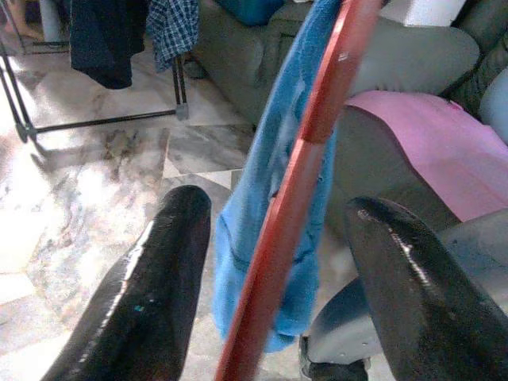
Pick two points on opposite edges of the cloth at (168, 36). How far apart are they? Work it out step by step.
True size ~ 12.9 cm
Opposite edges: (151, 36), (197, 36)
Apparent size = 197 - 151 = 46 px
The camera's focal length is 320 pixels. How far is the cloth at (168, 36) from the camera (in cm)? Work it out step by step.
Depth = focal length * true size / apparent size = 320 * 12.9 / 46 = 89.7 cm
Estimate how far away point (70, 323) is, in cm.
74.5
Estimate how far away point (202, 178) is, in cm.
115.7
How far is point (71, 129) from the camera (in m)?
1.23
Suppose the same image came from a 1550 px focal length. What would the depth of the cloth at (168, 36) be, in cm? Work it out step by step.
Depth = focal length * true size / apparent size = 1550 * 12.9 / 46 = 434.7 cm
